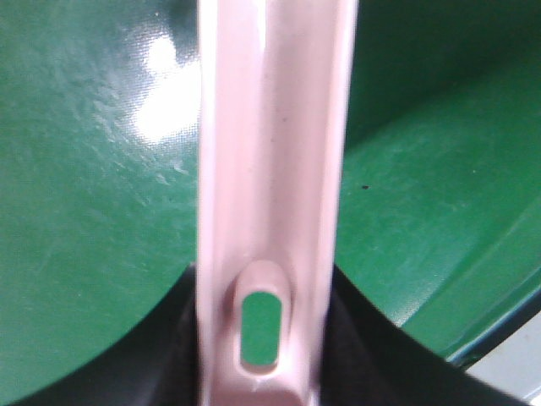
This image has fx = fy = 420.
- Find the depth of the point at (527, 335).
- 21.9 cm, roughly.
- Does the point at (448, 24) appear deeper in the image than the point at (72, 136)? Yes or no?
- No.
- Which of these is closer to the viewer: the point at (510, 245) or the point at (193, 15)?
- The point at (193, 15) is nearer the lens.
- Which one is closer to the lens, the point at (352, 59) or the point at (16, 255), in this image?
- Should be the point at (352, 59).
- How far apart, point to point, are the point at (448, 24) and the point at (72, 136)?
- I get 15.3 cm.
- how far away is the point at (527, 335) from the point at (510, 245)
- approx 6.0 cm
